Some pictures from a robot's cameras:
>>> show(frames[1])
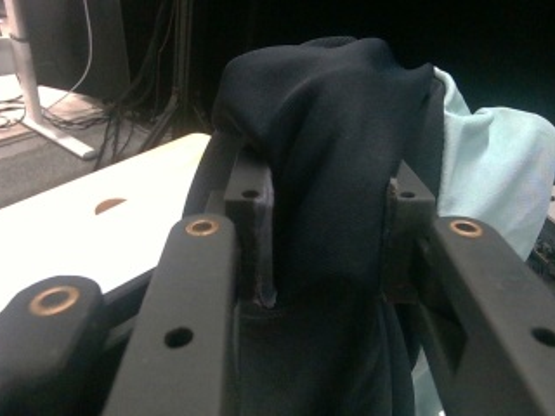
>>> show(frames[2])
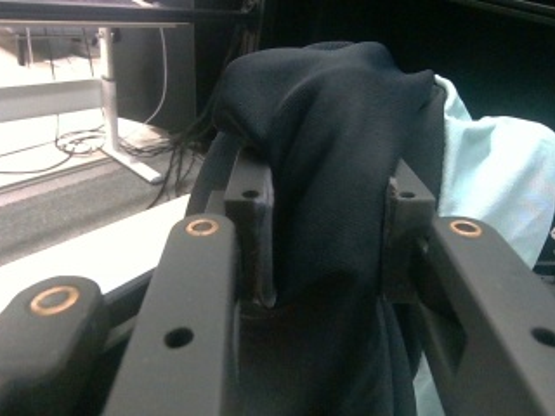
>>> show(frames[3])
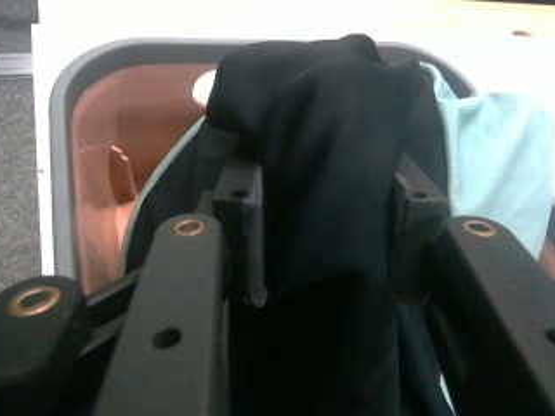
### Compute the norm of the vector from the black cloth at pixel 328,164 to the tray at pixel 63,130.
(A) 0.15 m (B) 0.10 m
(B) 0.10 m

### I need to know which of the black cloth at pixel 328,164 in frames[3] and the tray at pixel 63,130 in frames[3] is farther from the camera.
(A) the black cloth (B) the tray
(B) the tray

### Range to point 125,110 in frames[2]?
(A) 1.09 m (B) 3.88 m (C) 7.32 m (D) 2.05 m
(D) 2.05 m

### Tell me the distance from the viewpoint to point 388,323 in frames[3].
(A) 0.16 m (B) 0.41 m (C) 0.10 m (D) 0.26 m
(C) 0.10 m

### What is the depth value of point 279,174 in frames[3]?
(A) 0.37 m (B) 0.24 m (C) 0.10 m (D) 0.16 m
(C) 0.10 m

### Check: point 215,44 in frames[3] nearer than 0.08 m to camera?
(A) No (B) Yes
(A) No

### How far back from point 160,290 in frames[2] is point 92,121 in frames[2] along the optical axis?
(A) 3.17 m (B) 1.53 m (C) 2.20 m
(C) 2.20 m

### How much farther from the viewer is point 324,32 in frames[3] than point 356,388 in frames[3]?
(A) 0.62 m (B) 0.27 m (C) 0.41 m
(B) 0.27 m

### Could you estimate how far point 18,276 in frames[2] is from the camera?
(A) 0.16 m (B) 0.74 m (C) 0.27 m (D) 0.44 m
(D) 0.44 m

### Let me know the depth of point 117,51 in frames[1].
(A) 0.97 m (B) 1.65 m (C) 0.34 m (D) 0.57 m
(B) 1.65 m

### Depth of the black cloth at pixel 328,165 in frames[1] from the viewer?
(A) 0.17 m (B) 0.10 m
(B) 0.10 m

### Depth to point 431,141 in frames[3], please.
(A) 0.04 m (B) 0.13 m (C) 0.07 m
(B) 0.13 m

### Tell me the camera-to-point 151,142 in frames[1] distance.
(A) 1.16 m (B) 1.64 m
(B) 1.64 m

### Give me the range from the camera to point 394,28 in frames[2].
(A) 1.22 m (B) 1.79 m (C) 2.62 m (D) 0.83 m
(A) 1.22 m

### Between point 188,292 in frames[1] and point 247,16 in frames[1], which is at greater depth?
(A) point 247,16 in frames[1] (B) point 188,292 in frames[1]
(A) point 247,16 in frames[1]

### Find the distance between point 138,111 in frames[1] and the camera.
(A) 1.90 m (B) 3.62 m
(A) 1.90 m

